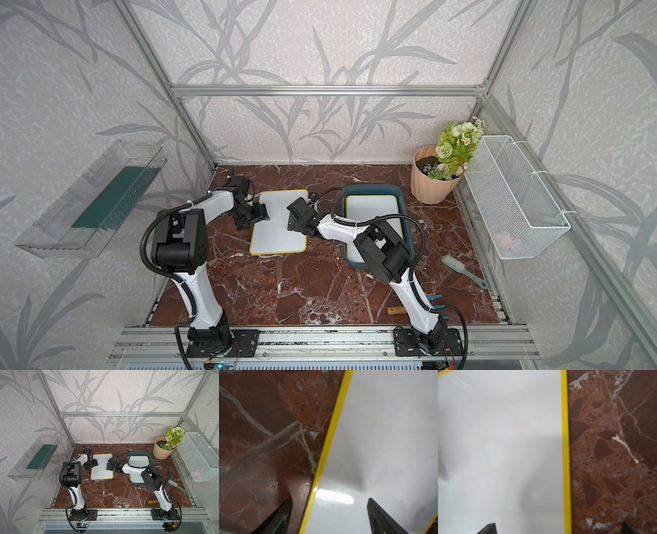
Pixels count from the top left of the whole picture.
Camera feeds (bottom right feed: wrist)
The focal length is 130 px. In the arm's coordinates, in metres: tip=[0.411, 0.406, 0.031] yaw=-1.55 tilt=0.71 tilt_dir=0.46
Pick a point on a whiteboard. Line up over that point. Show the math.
Whiteboard: at (497, 440)
Going straight down, the gripper lands at: (565, 523)
Offset right in the image ≈ -0.078 m
Offset up in the image ≈ 0.075 m
Image right, in the arm's axes = (cos(yaw), sin(yaw)) = (cos(-1.55), sin(-1.55)) = (0.021, -1.000)
Image up, in the arm's axes = (-sin(yaw), cos(yaw)) = (1.000, 0.021)
Move = offset right × image right + offset up × image up = -0.078 × (0.021, -1.000) + 0.075 × (1.000, 0.021) = (0.073, 0.080) m
New position = tip + move = (0.411, 0.406) + (0.073, 0.080) = (0.484, 0.486) m
Length of the move = √(0.073² + 0.080²) = 0.108 m
Lined up before the move (within 0.02 m)? 0.108 ≥ 0.02, so no
